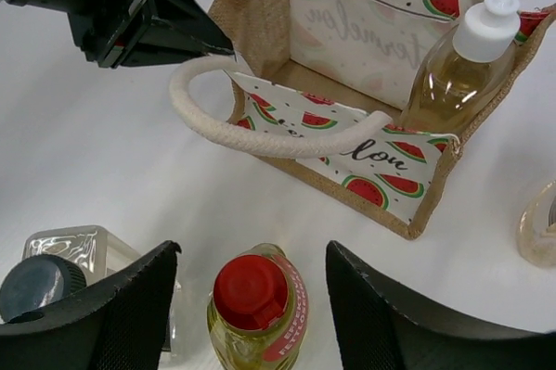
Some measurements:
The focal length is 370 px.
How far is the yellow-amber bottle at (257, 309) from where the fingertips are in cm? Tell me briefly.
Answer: Roughly 2.8 cm.
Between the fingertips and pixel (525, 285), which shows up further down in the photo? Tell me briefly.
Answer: In the photo, pixel (525, 285) appears further down.
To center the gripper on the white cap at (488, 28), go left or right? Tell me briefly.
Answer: Right for the white cap at (488, 28).
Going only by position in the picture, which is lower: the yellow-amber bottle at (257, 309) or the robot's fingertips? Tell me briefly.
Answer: The yellow-amber bottle at (257, 309) is lower in the picture.
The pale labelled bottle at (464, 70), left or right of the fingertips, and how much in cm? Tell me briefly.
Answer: I'd say 13.4 cm to the right.
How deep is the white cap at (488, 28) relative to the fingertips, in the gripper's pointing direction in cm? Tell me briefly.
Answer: 12.6 cm or so.
